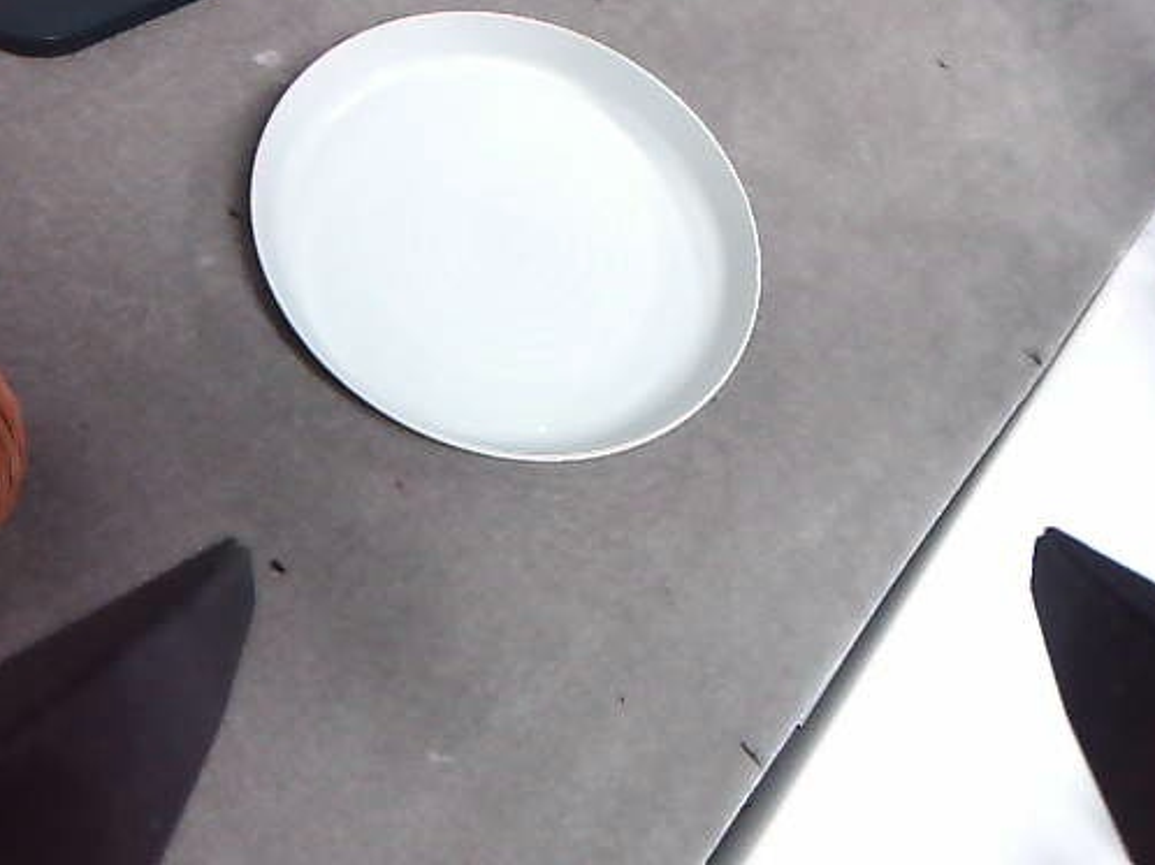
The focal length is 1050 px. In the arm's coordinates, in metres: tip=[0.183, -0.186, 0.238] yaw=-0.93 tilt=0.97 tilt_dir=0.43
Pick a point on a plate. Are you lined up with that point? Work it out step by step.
Plate: pixel (506, 233)
Going straight down, the gripper lands at: (425, 821)
Error right in the image ≈ 0.006 m
Error up in the image ≈ 0.197 m
Image right, in the arm's axes = (cos(yaw), sin(yaw)) = (cos(-0.93), sin(-0.93)) = (0.598, -0.802)
Image up, in the arm's axes = (-sin(yaw), cos(yaw)) = (0.802, 0.598)
Move = error right × image right + error up × image up = 0.006 × (0.598, -0.802) + 0.197 × (0.802, 0.598) = (0.162, 0.113) m
Goal = tip + move = (0.183, -0.186) + (0.162, 0.113) = (0.345, -0.073) m
Length of the move = √(0.162² + 0.113²) = 0.198 m
Lined up (within 0.02 m)? 0.198 ≥ 0.02, so no
